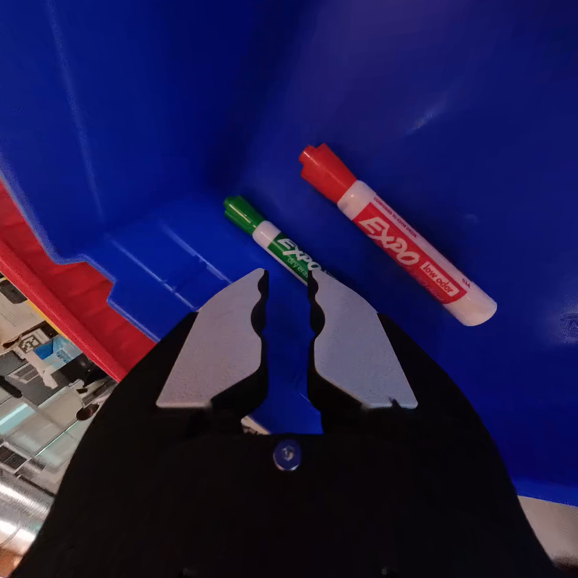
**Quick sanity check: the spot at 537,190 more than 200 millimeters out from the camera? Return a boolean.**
False

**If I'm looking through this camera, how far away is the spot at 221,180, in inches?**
6.8 inches.

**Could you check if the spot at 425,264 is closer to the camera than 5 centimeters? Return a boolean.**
False

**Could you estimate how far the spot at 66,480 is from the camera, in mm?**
49 millimeters.

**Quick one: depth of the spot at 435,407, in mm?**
63 millimeters.

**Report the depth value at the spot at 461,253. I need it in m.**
0.131 meters.

